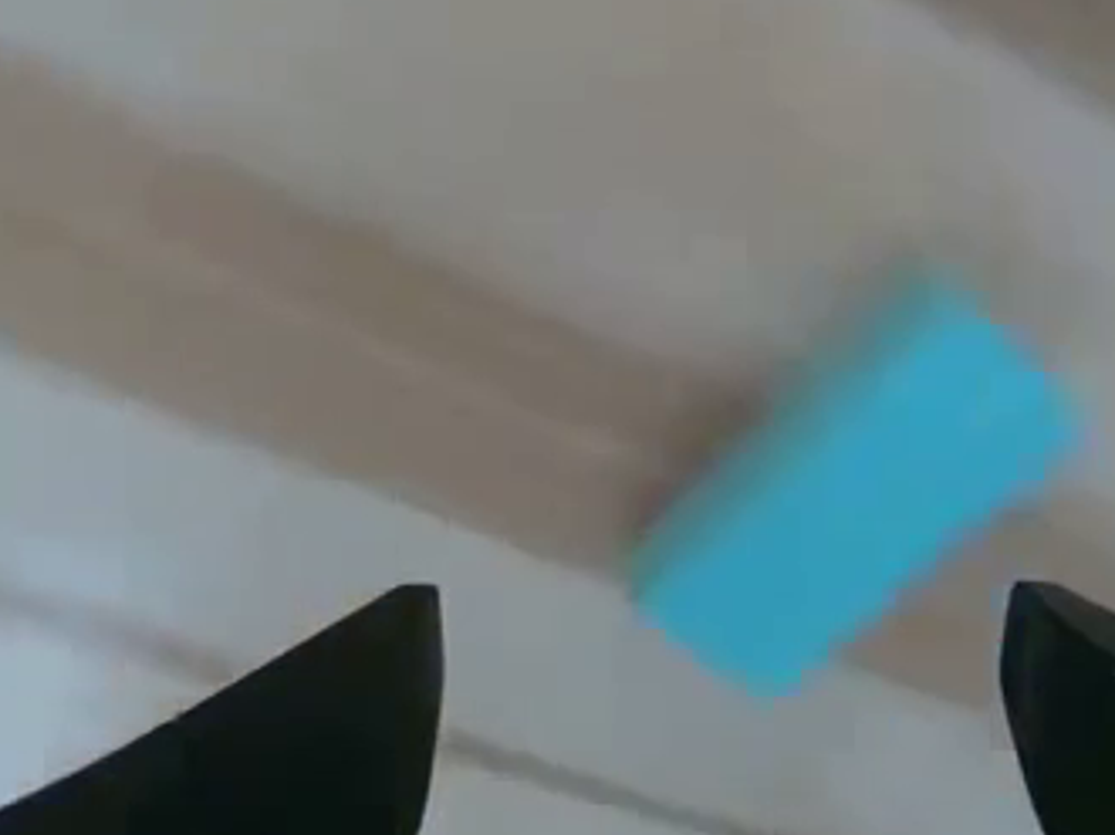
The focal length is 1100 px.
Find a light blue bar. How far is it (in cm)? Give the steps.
Position in the image: (856, 488)
Endpoints: (666, 633), (1023, 343)
Apparent size = sqrt((1023 - 666)^2 + (633 - 343)^2) = 460 px
True size ≈ 5.8 cm
Depth = focal length * true size / apparent size = 1100 * 5.8 / 460 = 13.9 cm
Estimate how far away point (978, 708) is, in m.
0.178
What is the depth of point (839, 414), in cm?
13.6
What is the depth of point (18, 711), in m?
0.160
